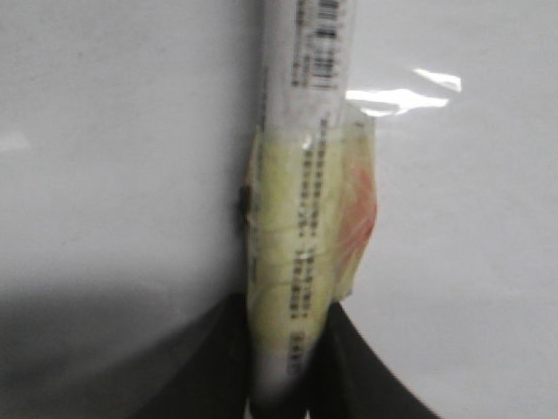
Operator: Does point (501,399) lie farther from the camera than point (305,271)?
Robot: Yep
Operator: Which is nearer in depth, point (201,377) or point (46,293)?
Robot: point (201,377)
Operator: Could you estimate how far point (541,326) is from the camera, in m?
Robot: 0.13
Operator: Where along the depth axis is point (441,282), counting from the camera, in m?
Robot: 0.13
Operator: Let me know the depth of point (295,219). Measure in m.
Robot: 0.09
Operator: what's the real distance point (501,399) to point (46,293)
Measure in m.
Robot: 0.12
